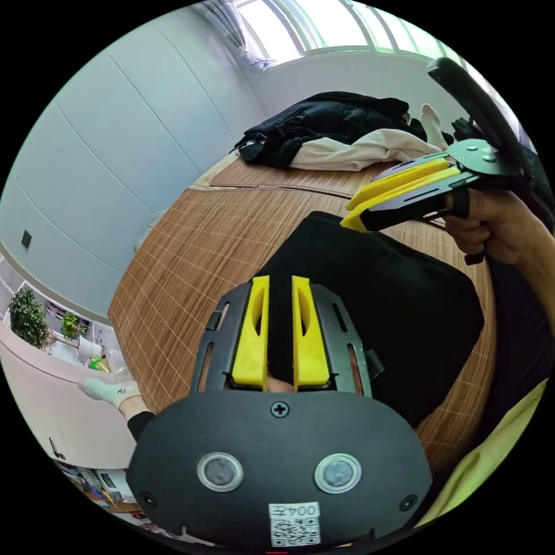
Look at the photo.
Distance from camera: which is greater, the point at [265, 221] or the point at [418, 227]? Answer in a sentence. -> Of the point at [265, 221] and the point at [418, 227], the more distant from the viewpoint is the point at [265, 221].
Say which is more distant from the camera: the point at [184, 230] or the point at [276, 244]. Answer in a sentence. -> Between the point at [184, 230] and the point at [276, 244], the greater distance from the camera belongs to the point at [184, 230].
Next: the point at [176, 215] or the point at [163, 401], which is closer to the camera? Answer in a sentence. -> Of the point at [176, 215] and the point at [163, 401], the shallower in depth is the point at [163, 401].
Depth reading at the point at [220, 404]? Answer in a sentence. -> The distance between the lens and the point at [220, 404] is 4.6 cm.
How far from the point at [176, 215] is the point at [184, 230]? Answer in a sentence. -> The segment joining the point at [184, 230] and the point at [176, 215] has a length of 16.6 cm.
